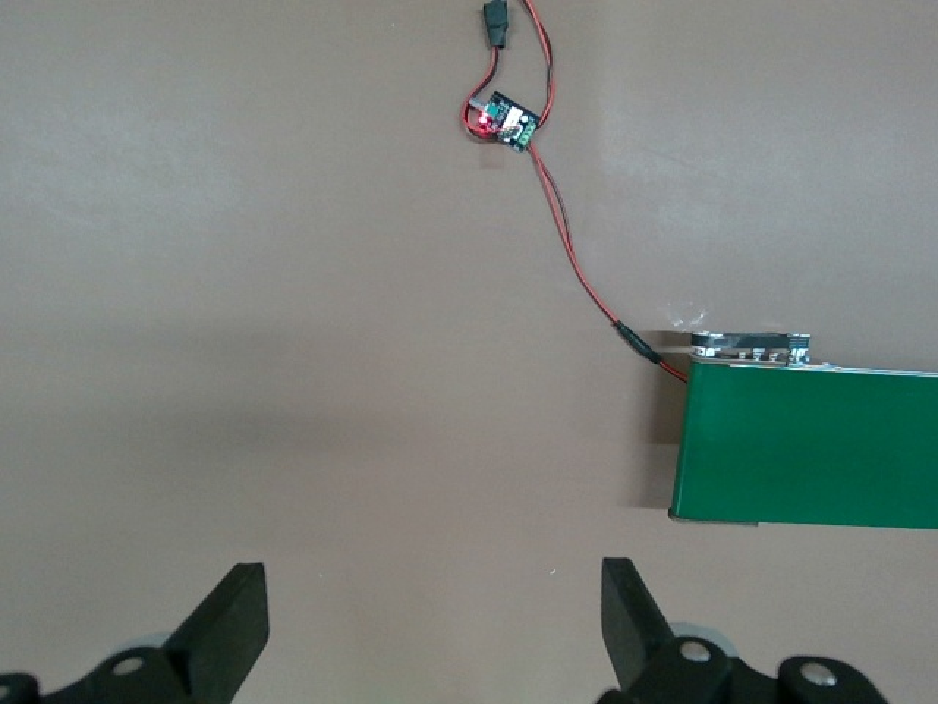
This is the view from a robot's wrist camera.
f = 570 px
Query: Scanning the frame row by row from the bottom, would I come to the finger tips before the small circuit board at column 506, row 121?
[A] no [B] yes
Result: B
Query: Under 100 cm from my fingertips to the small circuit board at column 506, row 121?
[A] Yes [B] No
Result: A
